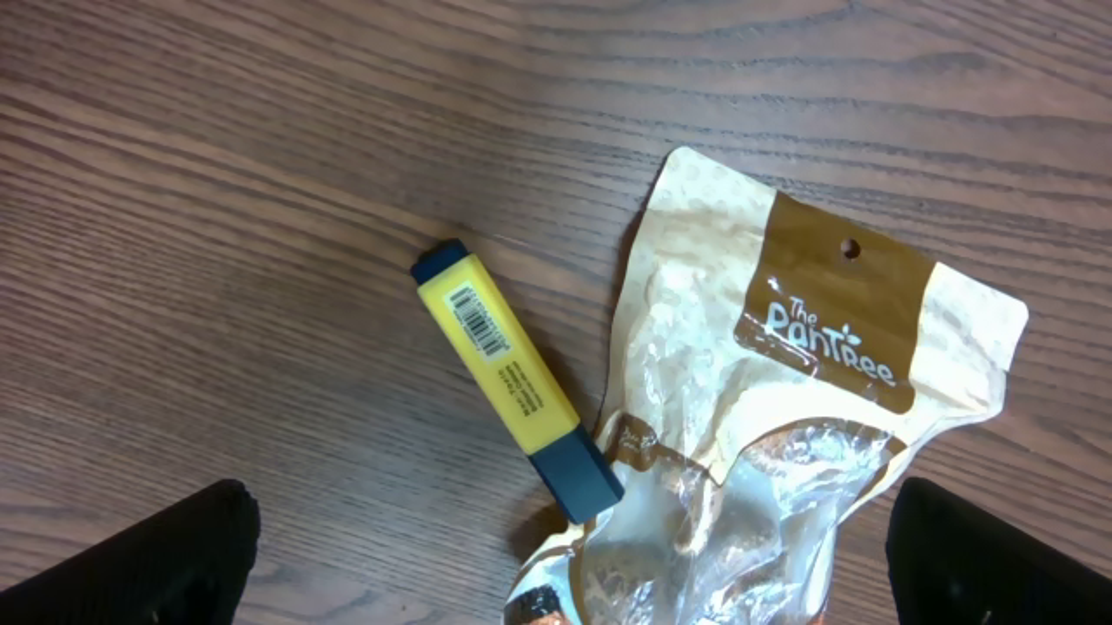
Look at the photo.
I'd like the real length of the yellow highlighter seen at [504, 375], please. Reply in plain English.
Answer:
close to 11.6 centimeters
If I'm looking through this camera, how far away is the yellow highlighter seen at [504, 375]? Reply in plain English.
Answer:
Depth: 20.6 centimeters.
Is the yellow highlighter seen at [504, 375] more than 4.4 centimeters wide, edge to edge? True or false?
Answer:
False
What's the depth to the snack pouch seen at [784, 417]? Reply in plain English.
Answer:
Roughly 20.1 centimeters.
